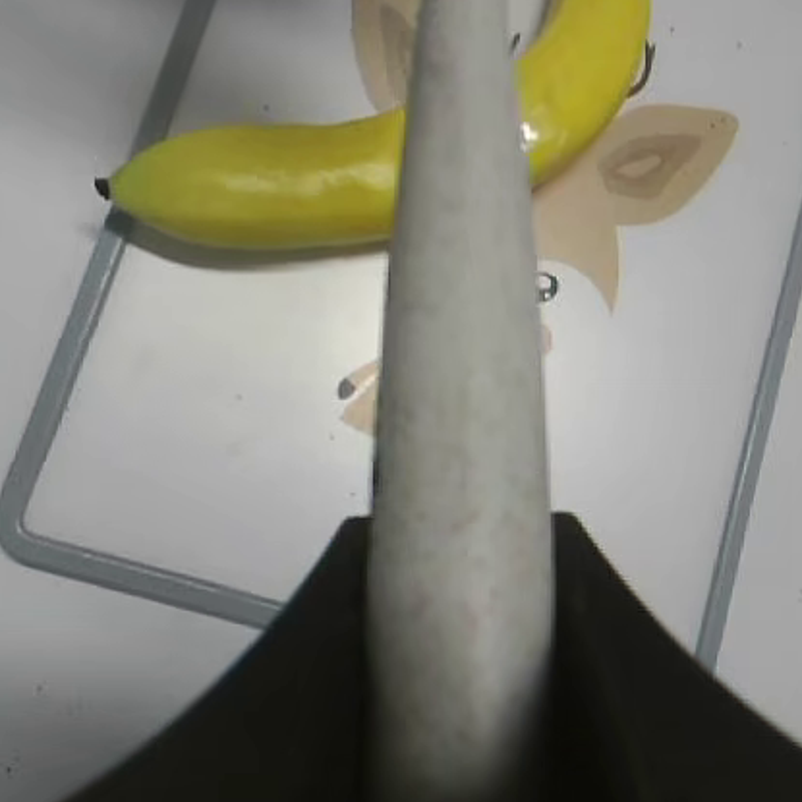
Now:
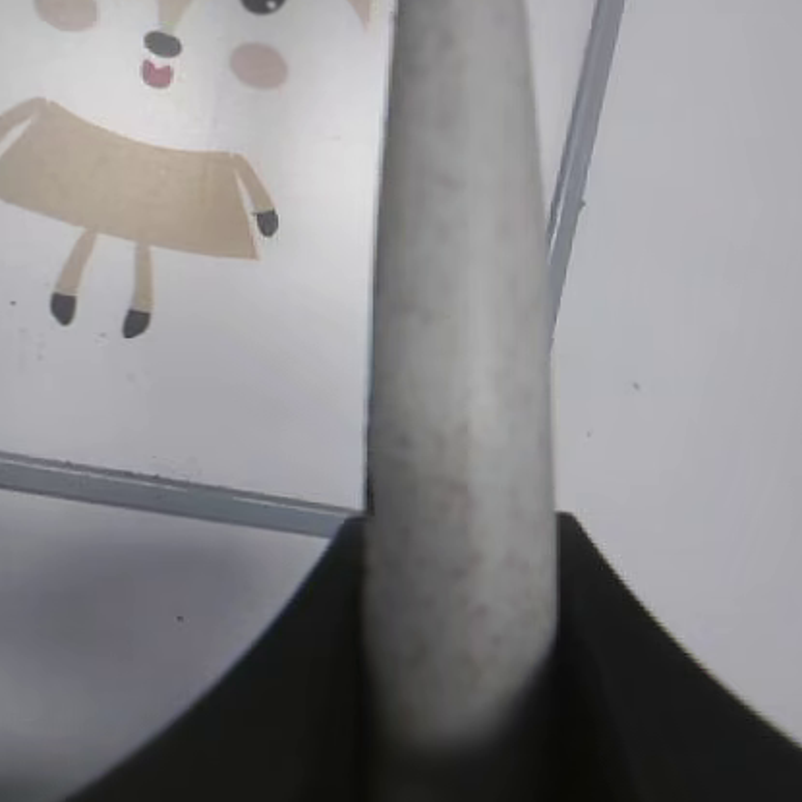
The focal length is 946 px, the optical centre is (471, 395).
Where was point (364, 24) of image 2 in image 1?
[610, 310]
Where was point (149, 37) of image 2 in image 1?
hidden
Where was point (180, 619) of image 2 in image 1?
hidden
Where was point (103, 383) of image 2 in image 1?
hidden
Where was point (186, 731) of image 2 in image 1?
on the gripper
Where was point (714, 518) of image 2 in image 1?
out of view
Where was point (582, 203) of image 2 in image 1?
[764, 444]
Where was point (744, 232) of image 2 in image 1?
out of view
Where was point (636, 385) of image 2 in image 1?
out of view
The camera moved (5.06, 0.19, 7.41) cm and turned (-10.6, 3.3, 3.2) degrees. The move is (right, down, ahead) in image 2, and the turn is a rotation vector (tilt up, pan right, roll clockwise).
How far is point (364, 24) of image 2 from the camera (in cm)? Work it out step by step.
Same point in image 1: (610, 310)
Lens distortion: small
With the camera's turn undone = (610, 310) rotated by (10.6, -3.3, -3.2) degrees = (548, 123)
Shift in x = 548 - 364 = 184 px
Pixels from centre = 548 - 471 = 77 px
Depth = (focal length × move right - pixels from centre × move ahead) / shift = (946 × 5.06 - 77 × 7.41) / 184 = (4786.76 - 570.57) / 184 = 4216.19 / 184 = 22.9 cm
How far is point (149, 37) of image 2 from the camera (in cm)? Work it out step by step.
Same point in image 1: hidden, so can't triangulate
Depth ≈ 21.8 cm
